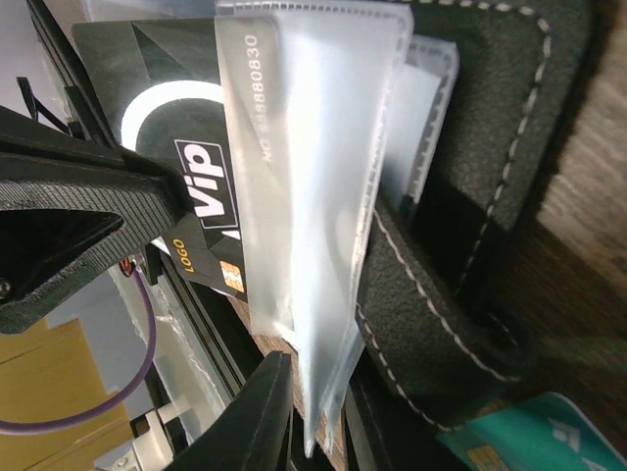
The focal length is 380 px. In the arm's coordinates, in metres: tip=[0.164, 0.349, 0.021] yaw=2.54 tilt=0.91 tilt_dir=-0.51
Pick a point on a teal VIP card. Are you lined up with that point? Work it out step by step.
Teal VIP card: at (541, 434)
Going straight down, the gripper lands at: (317, 373)
Error right in the picture ≈ 0.044 m
Error up in the picture ≈ 0.018 m (measured parallel to the ground, though from here the point appears below the landing spot)
Picture right, in the arm's axes = (cos(yaw), sin(yaw)) = (cos(2.54), sin(2.54)) = (-0.824, 0.566)
Picture up, in the arm's axes = (-sin(yaw), cos(yaw)) = (-0.566, -0.824)
Move = error right × picture right + error up × picture up = 0.044 × (-0.824, 0.566) + 0.018 × (-0.566, -0.824) = (-0.046, 0.010) m
Target = tip + move = (0.164, 0.349) + (-0.046, 0.010) = (0.118, 0.359) m
Length of the move = √((-0.046)² + 0.010²) = 0.047 m
Lined up (within 0.02 m)? 0.047 ≥ 0.02, so no
